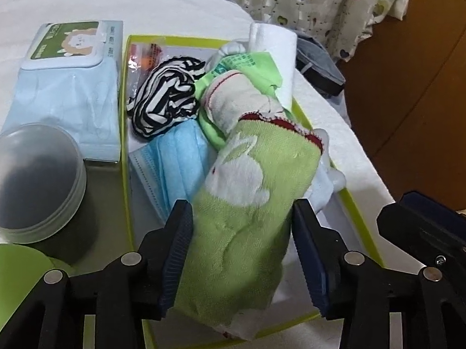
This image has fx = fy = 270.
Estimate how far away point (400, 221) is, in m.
0.107
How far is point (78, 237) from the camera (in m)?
0.141
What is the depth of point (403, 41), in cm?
79.1
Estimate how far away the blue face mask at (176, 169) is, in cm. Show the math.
Real size ≈ 5.2 cm
Endpoints: (144, 189), (211, 148)
Size in the image = √((211 − 144)² + (189 − 148)²) = 79 px
Depth = focal length × real size / size in the image = 270 × 5.2 / 79 = 17.8 cm
